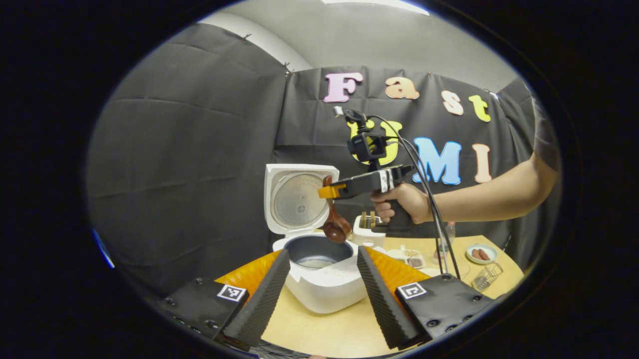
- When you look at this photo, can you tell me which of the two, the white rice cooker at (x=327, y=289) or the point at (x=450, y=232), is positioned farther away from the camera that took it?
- The point at (x=450, y=232)
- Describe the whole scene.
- A white kitchen appliance with a dark inner pot sits on a light wooden table, and a person's hand holds a gripper with a brown utensil above it. Another pair of gripper jaws reaches in from the bottom of the view. Colourful letters spelling "Fast UMI" hang on a black backdrop behind.
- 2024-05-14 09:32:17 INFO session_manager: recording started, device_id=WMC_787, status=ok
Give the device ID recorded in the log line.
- WMC_787
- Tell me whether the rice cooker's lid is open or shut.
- The rice cooker's lid is open.
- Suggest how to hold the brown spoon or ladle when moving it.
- Grip it firmly by the handle.
